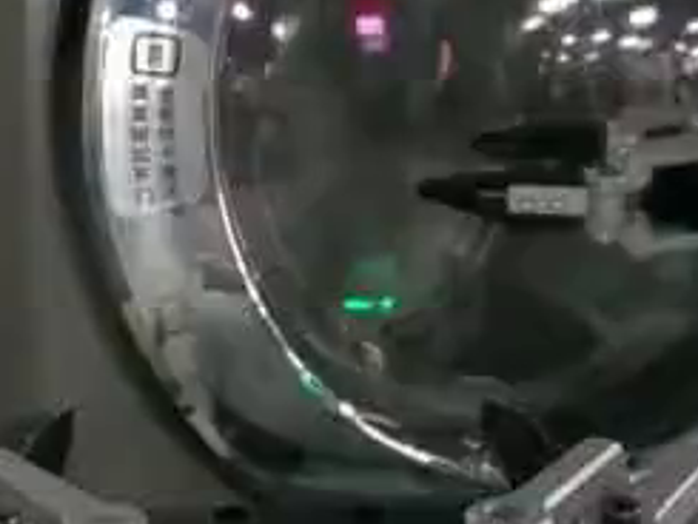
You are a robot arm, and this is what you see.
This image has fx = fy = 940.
Work out how far the white sticker at pixel column 158, row 58 is from the camera's viewpoint. Measure in millimeters. Just the number.
477
how big is the white sticker at pixel column 158, row 58 lengthwise
Measure in millimeters. Just the number.
97
In this image, is the white sticker at pixel column 158, row 58 narrower than 30mm?
no
